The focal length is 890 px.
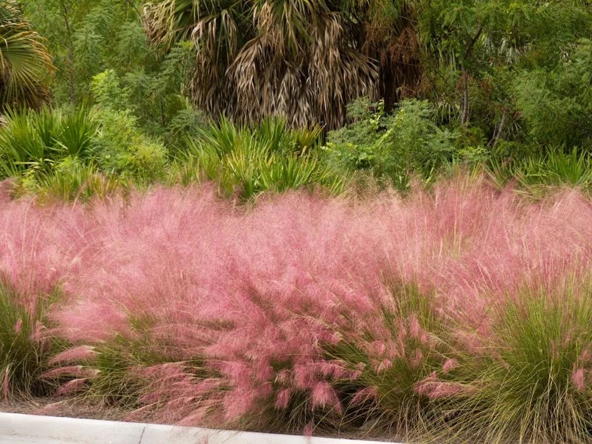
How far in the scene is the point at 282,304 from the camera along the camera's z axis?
535cm

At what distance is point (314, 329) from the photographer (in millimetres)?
5337

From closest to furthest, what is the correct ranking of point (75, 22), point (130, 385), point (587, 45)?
point (130, 385), point (587, 45), point (75, 22)

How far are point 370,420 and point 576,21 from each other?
946 centimetres

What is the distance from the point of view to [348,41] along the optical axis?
687 inches

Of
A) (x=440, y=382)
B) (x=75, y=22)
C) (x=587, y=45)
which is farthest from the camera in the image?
(x=75, y=22)

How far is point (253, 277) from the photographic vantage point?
17.8ft

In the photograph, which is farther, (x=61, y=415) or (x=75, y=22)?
(x=75, y=22)

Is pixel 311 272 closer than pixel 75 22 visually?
Yes

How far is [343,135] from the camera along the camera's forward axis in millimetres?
12662

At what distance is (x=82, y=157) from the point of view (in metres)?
13.7

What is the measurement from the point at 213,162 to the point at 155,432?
649 cm

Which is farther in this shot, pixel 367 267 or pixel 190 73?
pixel 190 73

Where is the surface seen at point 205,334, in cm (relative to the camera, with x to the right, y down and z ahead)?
(-56, 69, 546)

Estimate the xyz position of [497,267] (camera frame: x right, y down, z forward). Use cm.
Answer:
(124, 28, 550)

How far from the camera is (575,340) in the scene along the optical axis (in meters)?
5.01

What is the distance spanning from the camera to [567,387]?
16.2 ft

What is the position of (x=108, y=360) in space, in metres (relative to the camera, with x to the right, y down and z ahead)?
(-1.31, 0.97, 6.21)

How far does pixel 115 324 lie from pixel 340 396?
1585 millimetres

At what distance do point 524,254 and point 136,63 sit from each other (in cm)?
2034

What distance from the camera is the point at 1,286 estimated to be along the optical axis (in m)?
6.58

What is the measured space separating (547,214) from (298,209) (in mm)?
1894

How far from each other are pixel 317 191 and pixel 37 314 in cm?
382
